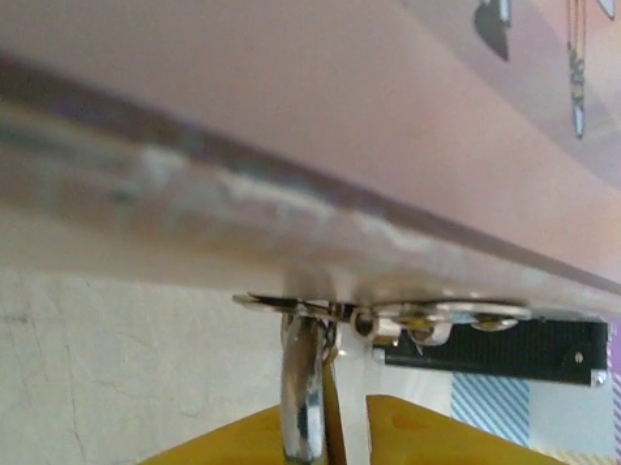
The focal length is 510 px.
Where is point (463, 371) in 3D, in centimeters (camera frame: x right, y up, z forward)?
(14.2, -13.0, 46.9)

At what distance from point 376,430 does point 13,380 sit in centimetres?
11.0

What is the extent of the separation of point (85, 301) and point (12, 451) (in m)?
0.044

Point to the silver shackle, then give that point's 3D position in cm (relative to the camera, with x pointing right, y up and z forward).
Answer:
[300,420], at (-0.1, -2.3, 6.3)

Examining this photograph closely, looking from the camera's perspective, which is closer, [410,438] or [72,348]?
[410,438]

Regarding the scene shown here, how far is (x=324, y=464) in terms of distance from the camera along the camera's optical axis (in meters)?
0.063

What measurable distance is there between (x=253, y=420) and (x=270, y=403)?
23.0 centimetres

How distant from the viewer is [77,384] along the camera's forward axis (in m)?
0.160

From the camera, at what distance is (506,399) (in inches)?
23.05

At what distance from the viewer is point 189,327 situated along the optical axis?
0.709ft

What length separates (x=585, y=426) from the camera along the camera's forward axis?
0.550 m

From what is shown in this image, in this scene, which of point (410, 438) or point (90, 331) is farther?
point (90, 331)

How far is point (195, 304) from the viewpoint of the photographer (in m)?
0.220

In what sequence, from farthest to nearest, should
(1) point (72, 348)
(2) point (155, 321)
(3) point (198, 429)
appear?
(3) point (198, 429) > (2) point (155, 321) > (1) point (72, 348)

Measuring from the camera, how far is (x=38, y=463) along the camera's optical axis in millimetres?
148

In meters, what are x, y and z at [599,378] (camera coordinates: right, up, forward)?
(0.246, -0.124, 0.421)

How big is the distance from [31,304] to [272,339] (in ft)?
0.542

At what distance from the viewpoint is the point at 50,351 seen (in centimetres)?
15.0
